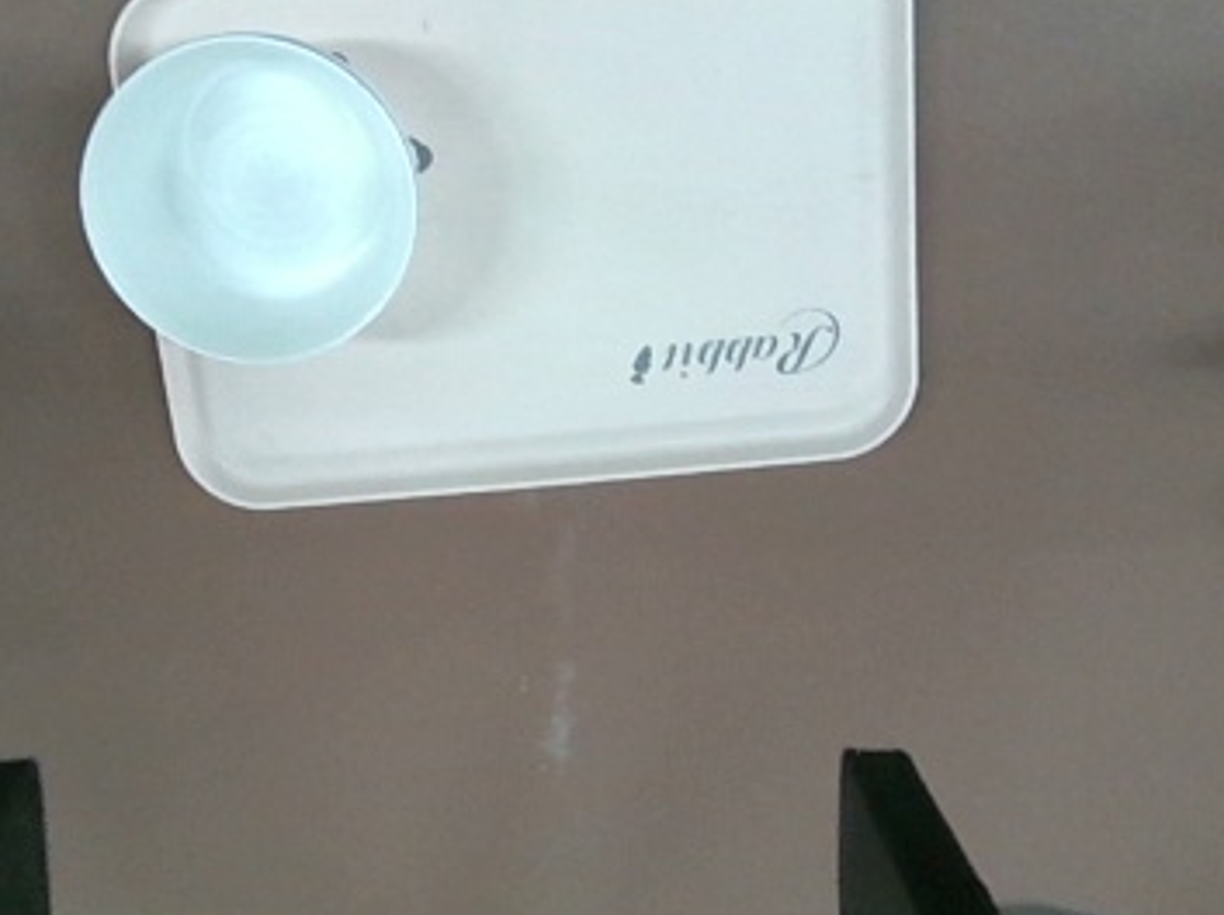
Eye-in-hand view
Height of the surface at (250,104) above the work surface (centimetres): 1.9
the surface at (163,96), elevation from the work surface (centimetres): 4.0
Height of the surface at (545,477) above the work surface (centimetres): 0.0
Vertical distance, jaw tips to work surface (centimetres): 38.4
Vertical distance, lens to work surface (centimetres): 52.5
